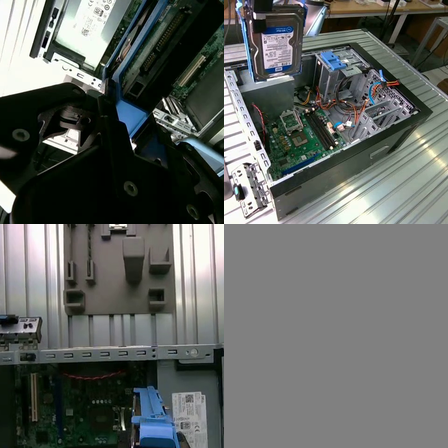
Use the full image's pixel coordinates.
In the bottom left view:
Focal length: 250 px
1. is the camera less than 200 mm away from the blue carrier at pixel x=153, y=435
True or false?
true
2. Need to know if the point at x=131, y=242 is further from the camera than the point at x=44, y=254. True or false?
false
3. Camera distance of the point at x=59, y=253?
500 mm
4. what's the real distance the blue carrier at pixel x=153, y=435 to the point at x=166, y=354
186 mm
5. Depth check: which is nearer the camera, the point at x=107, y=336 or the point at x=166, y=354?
the point at x=166, y=354
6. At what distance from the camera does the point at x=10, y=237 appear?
510 mm
